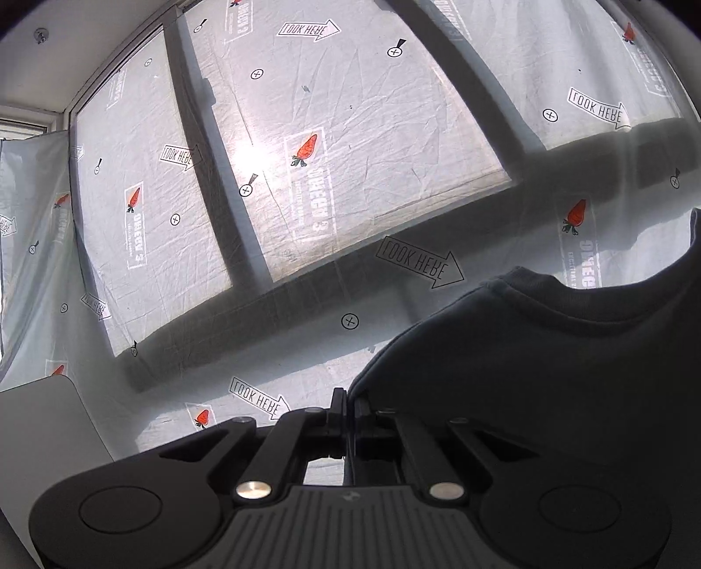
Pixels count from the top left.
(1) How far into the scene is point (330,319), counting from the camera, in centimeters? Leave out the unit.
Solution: 56.9
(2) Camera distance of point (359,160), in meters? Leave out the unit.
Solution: 0.526
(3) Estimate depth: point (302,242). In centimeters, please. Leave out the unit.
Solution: 57.0
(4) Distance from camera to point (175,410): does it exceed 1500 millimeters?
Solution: No.
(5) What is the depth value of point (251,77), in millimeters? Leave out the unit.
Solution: 538
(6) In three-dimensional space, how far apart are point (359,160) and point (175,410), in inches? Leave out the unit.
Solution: 27.6
